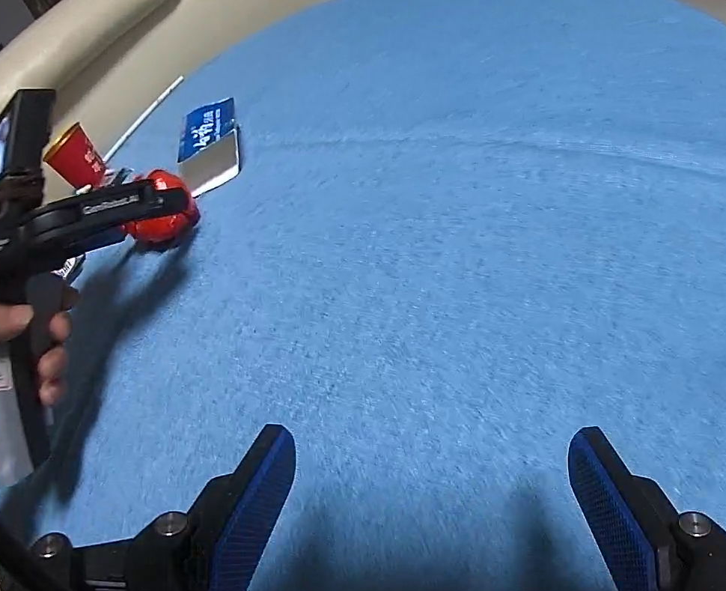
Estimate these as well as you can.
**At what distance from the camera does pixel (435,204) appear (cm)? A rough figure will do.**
26 centimetres.

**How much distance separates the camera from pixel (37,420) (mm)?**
205 millimetres.

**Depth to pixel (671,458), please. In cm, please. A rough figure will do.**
14 centimetres.

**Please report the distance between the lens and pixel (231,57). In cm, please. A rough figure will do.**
63 centimetres.

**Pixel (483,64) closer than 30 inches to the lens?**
Yes.

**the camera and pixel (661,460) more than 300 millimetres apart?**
No.

